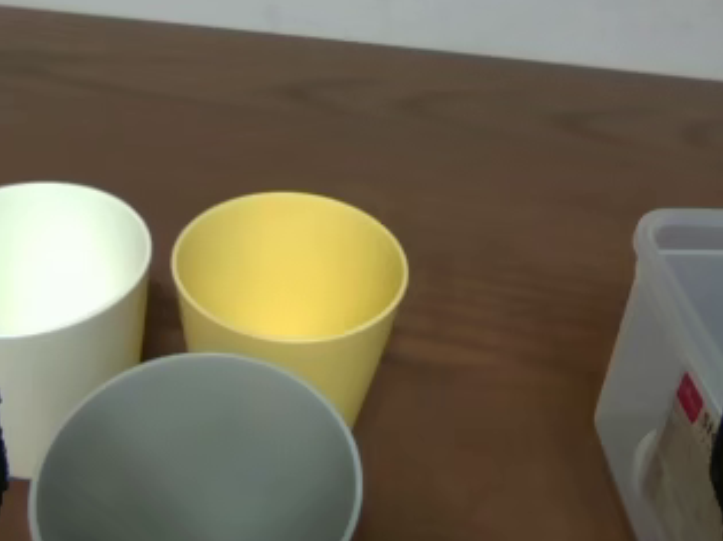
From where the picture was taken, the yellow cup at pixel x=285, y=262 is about 28.9 cm away.
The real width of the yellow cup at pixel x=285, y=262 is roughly 7.9 cm.
